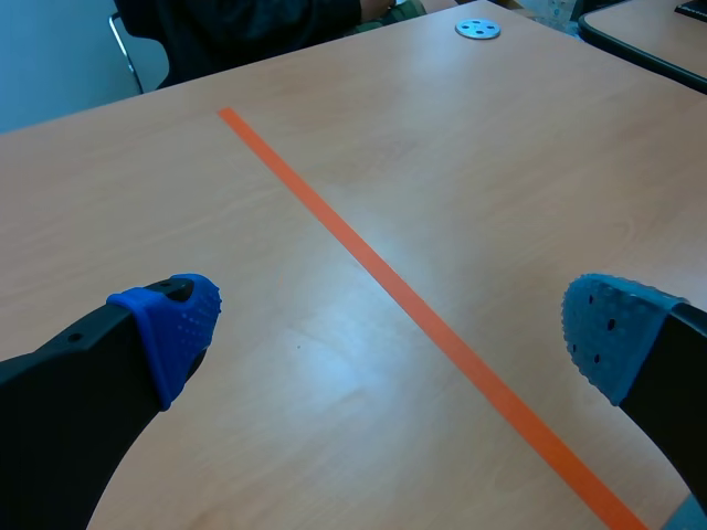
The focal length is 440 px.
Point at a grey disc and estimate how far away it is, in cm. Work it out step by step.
Pixel: (475, 28)
Endpoints: (456, 29), (499, 29)
Size in the image = 499 - 456 = 43 px
Physical size ~ 7.0 cm
Depth = focal length * physical size / size in the image = 440 * 7.0 / 43 = 71.6 cm
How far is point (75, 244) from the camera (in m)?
0.39
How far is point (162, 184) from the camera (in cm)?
44.5
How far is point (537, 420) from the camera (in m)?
0.30
